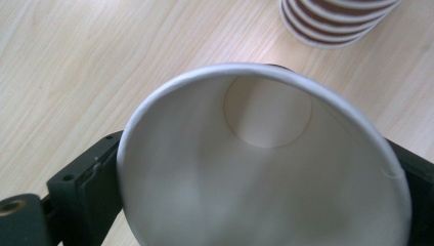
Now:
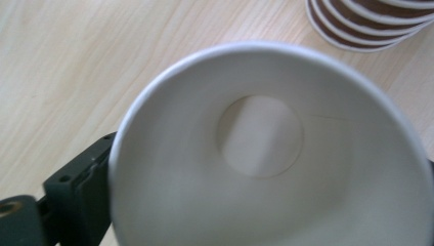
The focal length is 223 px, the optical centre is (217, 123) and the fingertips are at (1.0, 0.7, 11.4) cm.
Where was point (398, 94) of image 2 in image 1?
[357, 84]
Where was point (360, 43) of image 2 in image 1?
[324, 40]
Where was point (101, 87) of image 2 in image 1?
[102, 79]
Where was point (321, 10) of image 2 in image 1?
[291, 13]
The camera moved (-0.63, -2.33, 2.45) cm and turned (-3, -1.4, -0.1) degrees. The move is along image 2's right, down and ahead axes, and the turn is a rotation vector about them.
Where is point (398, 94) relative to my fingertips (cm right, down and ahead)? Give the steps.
In image 1: (357, 84)
Lens distortion: small
With the camera's turn undone = (357, 84) rotated by (3, 1.4, 0.1) degrees = (366, 71)
Disparity in x = 366 − 398 = -32 px
Pixels from centre = 366 − 217 = 149 px
Depth = (focal length × move right − pixels from centre × move ahead) / disparity = (223 × (-0.63) − 149 × 2.45) / (-32) = (-140.49 − 365.05) / (-32) = -505.54 / (-32) = 15.8 cm
Right of the camera ≈ 13.0 cm
Down from the camera ≈ -2.0 cm
From the fingertips = (right, down, depth) − fingertips = (13.0, -2.0, 15.8) − (1.0, 0.7, 11.4) = (12.0, -2.7, 4.4) cm
Would the fingertips close on that exact spot? no
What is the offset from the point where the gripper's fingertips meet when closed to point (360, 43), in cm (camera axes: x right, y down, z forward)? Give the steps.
In image 1: (324, 40)
Lens distortion: small
With the camera's turn undone = (324, 40) rotated by (3, 1.4, 0.1) degrees = (333, 26)
Disparity in x = 333 − 360 = -27 px
Pixels from centre = 333 − 217 = 116 px
Depth = (focal length × move right − pixels from centre × move ahead) / disparity = (223 × (-0.63) − 116 × 2.45) / (-27) = (-140.49 − 284.2) / (-27) = -424.69 / (-27) = 15.7 cm
Right of the camera = (x − centre x) × depth / focal length = (360 − 217) × 15.7 / 223 = 10.1 cm
Down from the camera = (y − centre y) × depth / focal length = (43 − 123) × 15.7 / 223 = -5.6 cm
From the fingertips = (right, down, depth) − fingertips = (10.1, -5.6, 15.7) − (1.0, 0.7, 11.4) = (9.1, -6.3, 4.3) cm
Would the fingertips close on that exact spot? no
